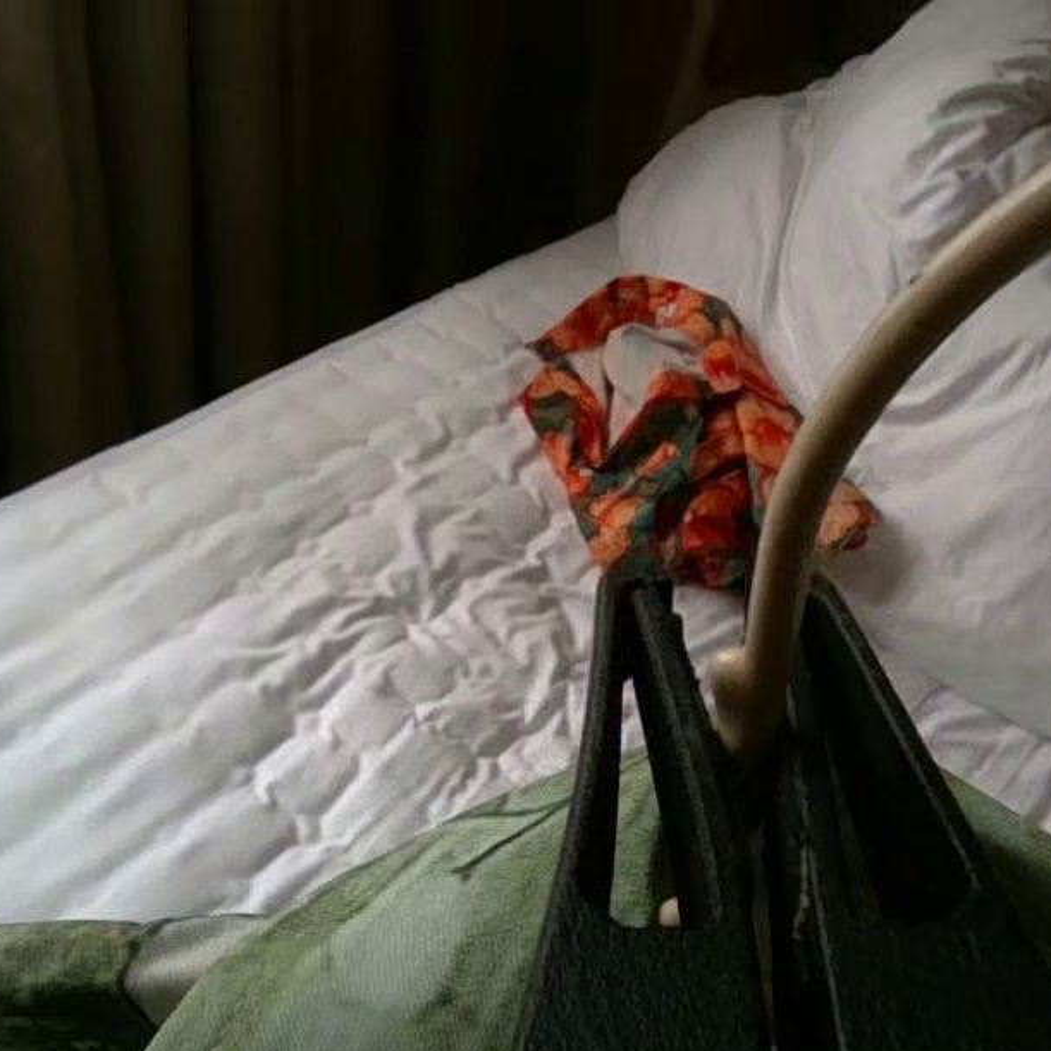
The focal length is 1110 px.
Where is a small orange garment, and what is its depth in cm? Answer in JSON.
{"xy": [669, 487], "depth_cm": 96.7}
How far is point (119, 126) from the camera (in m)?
1.532
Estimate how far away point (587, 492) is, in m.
1.035
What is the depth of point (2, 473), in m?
1.838
